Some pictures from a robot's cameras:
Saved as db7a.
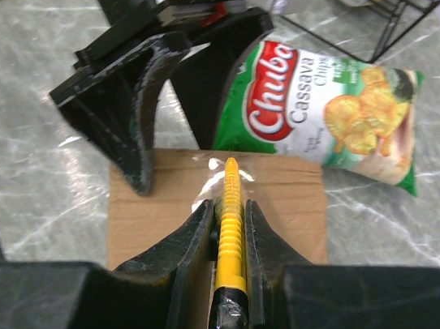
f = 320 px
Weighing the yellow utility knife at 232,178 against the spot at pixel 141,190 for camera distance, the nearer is the yellow utility knife at 232,178.
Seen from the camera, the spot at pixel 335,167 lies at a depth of 15.6 inches.
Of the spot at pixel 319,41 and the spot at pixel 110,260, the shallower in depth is the spot at pixel 110,260.
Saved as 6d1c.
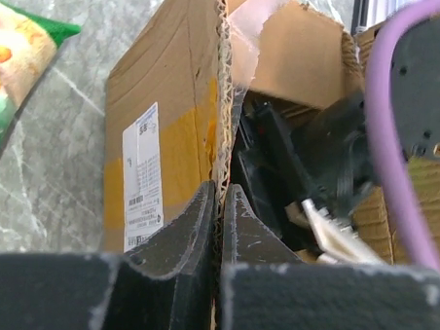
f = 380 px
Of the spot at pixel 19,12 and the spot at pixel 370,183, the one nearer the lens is the spot at pixel 370,183.
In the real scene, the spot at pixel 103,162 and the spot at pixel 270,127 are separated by 7.4 inches, point to point.
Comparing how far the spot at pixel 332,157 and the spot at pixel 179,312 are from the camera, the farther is the spot at pixel 332,157.
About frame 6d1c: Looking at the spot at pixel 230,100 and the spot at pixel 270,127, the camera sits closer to the spot at pixel 230,100.
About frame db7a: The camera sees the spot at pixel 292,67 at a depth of 14.8 inches.
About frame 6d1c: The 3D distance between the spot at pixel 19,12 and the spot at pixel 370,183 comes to 10.9 inches.
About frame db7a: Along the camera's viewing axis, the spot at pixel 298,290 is 1.3 inches out.
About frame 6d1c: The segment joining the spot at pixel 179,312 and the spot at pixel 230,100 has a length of 3.7 inches.
